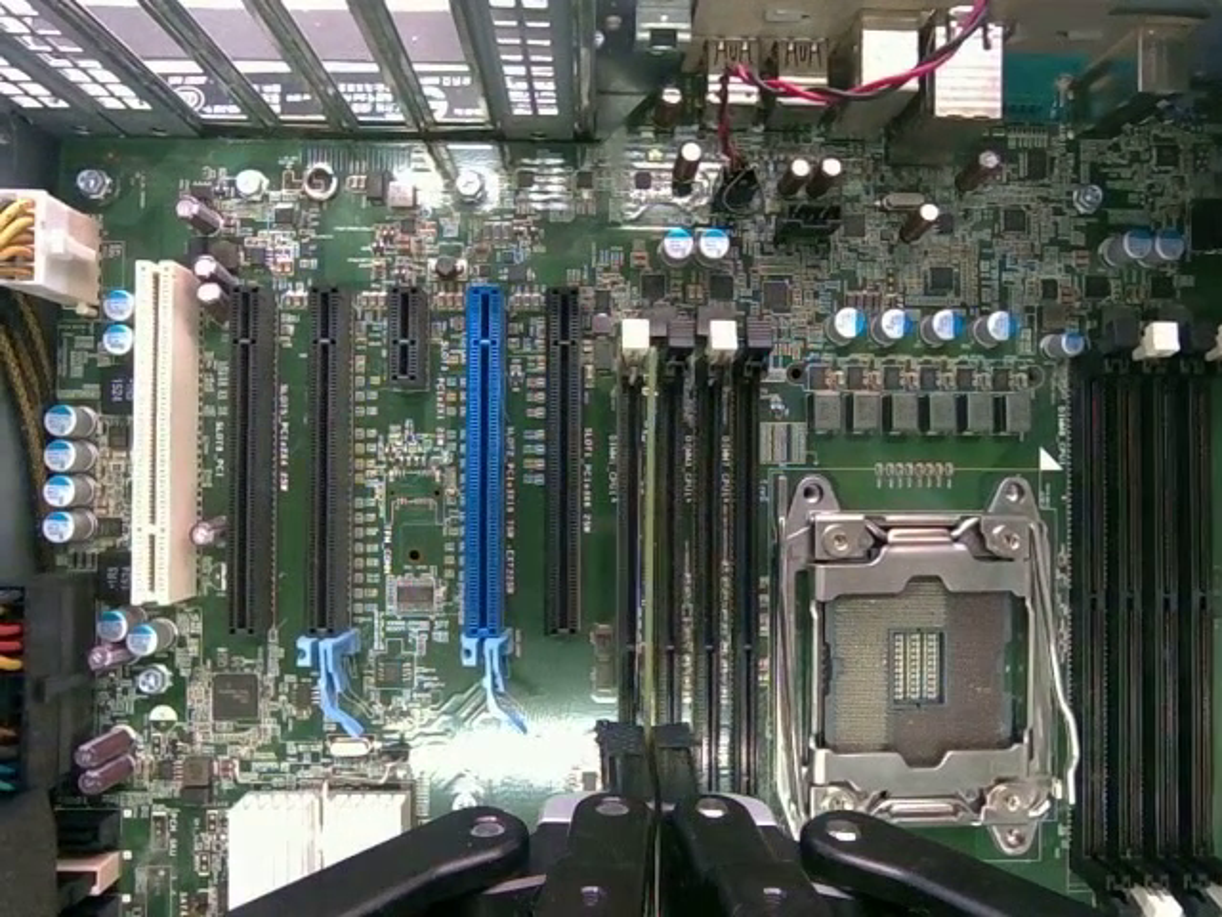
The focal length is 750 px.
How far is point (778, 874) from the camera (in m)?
0.085
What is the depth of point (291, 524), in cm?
20.0
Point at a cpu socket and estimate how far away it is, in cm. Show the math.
Location: (919, 688)
Edge pixels: (923, 823), (926, 512)
Span in pixels = sqrt((926 - 923)^2 + (823 - 512)^2) = 311 px
Actual span: about 8.3 cm
Distance = focal length * actual span / span in pixels = 750 * 8.3 / 311 = 20.0 cm
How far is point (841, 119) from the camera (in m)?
0.194
